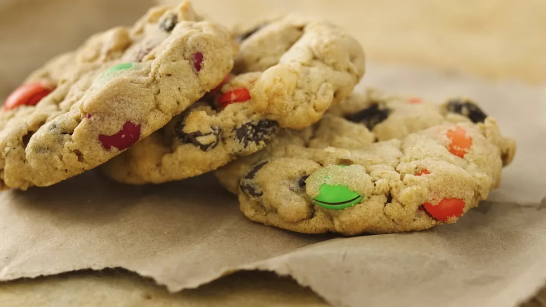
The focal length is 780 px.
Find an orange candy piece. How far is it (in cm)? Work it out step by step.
Location: (444, 209)
Edges: (419, 209), (464, 207)
Size in the image = √((464 - 419)² + (209 - 207)²) = 45 px
Real size ≈ 1.1 cm
Distance = focal length × real size / size in the image = 780 × 1.1 / 45 = 19.1 cm
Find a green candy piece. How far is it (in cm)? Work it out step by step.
Location: (336, 196)
Edges: (313, 198), (363, 197)
Size in the image = √((363 - 313)² + (198 - 197)²) = 50 px
Real size ≈ 1.2 cm
Distance = focal length × real size / size in the image = 780 × 1.2 / 50 = 18.7 cm
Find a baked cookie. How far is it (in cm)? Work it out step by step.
Location: (375, 167)
Edges: (229, 189), (515, 145)
Size in the image = √((515 - 229)² + (189 - 145)²) = 289 px
Real size ≈ 7.5 cm
Distance = focal length × real size / size in the image = 780 × 7.5 / 289 = 20.2 cm
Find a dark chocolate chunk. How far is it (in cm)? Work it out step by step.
Location: (370, 115)
Edges: (347, 119), (390, 111)
Size in the image = √((390 - 347)² + (119 - 111)²) = 44 px
Real size ≈ 1.3 cm
Distance = focal length × real size / size in the image = 780 × 1.3 / 44 = 23.0 cm
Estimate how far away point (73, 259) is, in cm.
18.9
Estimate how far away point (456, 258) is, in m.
0.187
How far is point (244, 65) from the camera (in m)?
0.222
